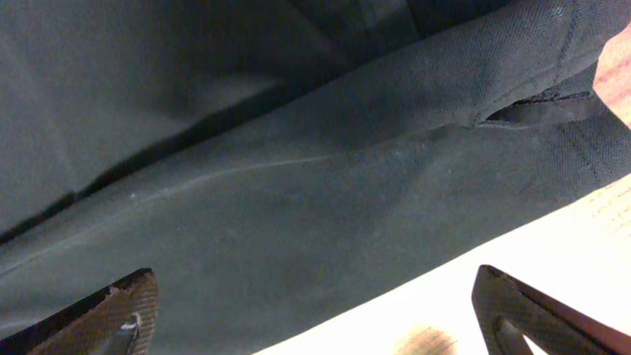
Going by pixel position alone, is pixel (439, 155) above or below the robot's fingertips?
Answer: above
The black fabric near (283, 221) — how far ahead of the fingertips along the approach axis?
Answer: 7.3 centimetres
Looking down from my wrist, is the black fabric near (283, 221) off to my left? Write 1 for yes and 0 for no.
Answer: 1
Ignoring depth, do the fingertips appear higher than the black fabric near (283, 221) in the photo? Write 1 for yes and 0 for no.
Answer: 0
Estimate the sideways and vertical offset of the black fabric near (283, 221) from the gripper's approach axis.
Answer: 1.6 centimetres left, 2.2 centimetres down
